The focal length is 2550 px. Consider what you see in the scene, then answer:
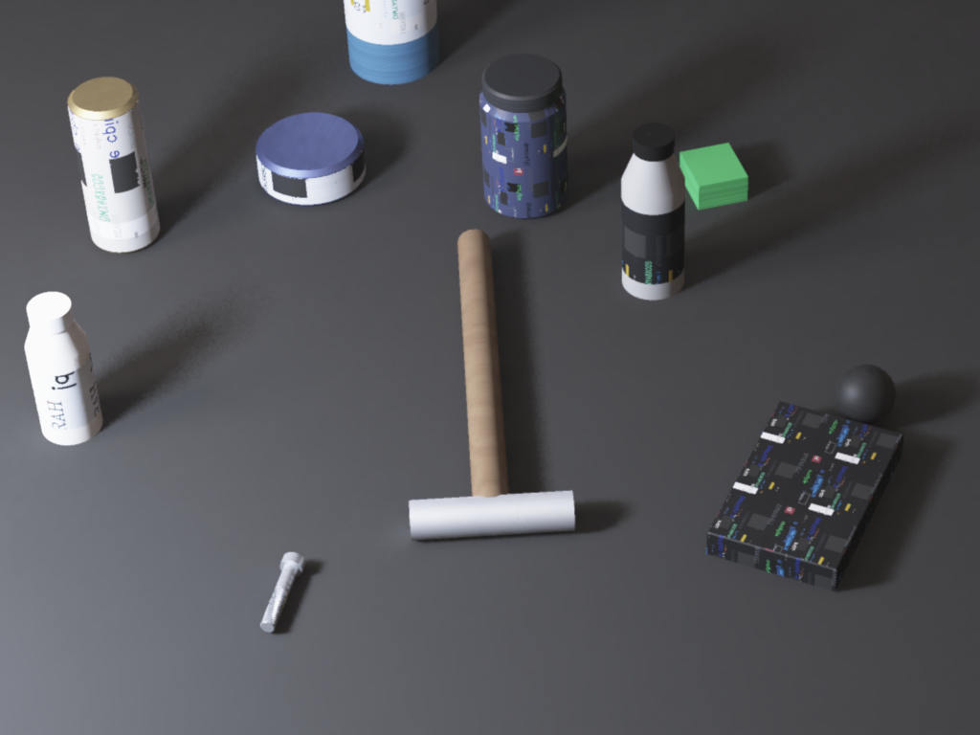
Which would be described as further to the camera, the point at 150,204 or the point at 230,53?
the point at 230,53

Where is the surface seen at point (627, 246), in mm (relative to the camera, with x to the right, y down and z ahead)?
(101, -89, 1882)

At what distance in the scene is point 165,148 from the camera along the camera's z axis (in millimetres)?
2069

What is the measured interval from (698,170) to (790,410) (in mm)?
280

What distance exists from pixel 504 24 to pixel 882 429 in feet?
1.981

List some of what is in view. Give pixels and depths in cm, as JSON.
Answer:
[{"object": "can", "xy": [114, 165], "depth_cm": 190.8}, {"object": "box", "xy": [805, 496], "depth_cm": 170.9}]

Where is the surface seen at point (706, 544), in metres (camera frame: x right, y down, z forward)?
(0.144, 0.117, 1.694)

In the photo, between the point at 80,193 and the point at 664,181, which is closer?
the point at 664,181

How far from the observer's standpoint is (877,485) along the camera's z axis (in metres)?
1.714

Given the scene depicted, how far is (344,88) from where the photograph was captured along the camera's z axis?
83.59 inches

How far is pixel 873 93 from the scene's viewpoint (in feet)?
6.852

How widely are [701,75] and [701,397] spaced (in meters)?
0.400

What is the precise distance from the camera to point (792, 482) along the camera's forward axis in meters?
1.719

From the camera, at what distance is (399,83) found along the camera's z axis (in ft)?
6.971

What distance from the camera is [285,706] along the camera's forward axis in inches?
63.59

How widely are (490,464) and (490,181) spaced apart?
310 millimetres

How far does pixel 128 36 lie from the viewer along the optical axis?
7.197 ft

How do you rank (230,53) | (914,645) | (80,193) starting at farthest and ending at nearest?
(230,53)
(80,193)
(914,645)
